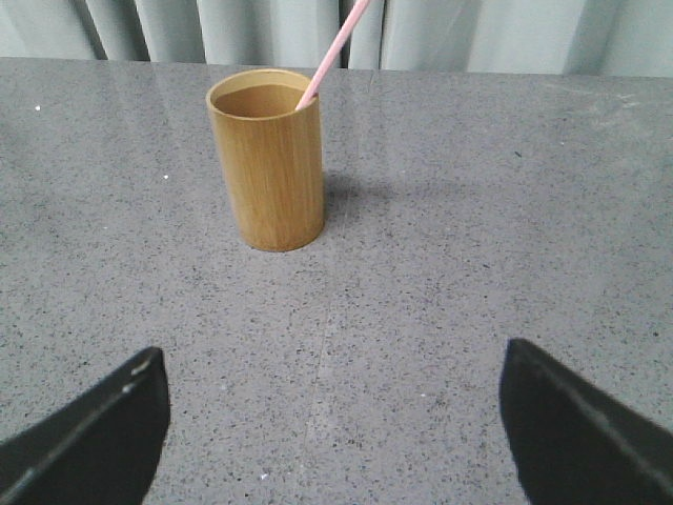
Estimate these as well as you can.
If the thin pale pink chopstick seen at 319,74 had to go to where the bamboo cup seen at 267,141 is, what would the move be in the camera's left/right, up/down and forward/back directions? [centimetres]
3.6 centimeters to the left, then 4.7 centimeters down, then 0.0 centimeters back
Looking at this image, is the bamboo cup seen at 267,141 too wide for a gripper whose fingers open to 20 centimeters? Return a boolean.
false
